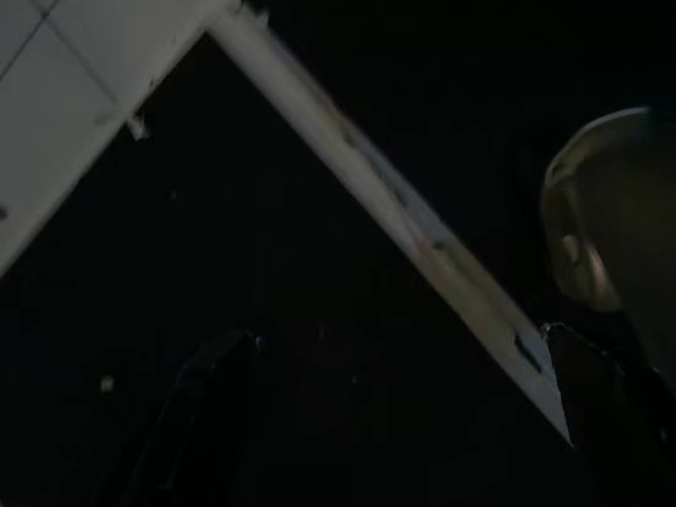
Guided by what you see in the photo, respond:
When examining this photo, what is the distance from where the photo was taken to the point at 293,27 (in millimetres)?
558

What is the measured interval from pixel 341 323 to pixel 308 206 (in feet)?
0.46

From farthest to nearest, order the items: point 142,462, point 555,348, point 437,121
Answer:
point 437,121 → point 555,348 → point 142,462

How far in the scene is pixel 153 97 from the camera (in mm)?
594

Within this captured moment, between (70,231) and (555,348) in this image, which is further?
(70,231)

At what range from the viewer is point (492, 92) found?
51.5cm

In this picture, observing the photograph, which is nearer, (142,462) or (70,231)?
(142,462)

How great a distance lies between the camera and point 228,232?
1.964 feet

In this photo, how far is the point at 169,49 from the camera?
588 mm

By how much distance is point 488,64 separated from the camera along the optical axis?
51.3 cm

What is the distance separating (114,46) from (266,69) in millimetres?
192

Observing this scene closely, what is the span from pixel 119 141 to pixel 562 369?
61.4cm

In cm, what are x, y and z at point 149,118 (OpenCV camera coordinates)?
(-22.2, -16.0, 59.7)

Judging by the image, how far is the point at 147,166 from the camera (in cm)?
60.5

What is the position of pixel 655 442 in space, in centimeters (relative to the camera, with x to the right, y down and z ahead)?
(4.7, 2.8, 7.0)

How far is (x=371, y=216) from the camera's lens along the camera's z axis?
56.3 centimetres

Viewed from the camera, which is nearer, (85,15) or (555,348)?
(555,348)

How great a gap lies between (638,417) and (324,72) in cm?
53.3

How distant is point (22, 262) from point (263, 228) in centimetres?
32.7

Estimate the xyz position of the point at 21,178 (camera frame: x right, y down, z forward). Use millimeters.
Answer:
(-396, -93, 634)

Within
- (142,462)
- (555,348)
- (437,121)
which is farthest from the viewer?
(437,121)

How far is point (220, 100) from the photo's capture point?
579mm

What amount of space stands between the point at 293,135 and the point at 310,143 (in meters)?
0.03
